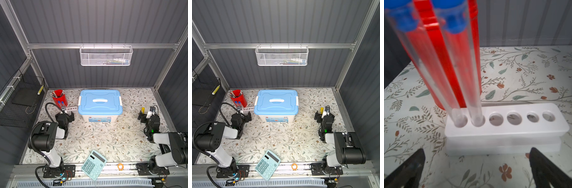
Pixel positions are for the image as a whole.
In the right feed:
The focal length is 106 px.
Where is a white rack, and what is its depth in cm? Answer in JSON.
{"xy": [505, 130], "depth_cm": 11.9}
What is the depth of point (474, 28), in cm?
12.8
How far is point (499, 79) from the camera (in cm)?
24.9
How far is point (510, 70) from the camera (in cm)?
26.8
